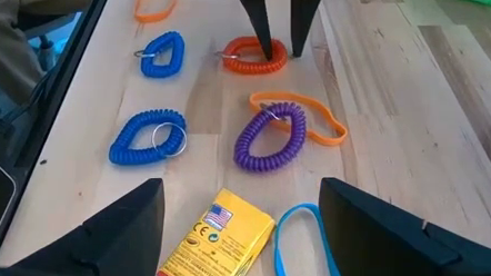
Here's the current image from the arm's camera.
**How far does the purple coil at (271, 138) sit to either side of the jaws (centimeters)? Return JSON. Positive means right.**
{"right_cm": 3.0}

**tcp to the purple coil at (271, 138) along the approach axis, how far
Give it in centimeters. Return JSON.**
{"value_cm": 14.7}

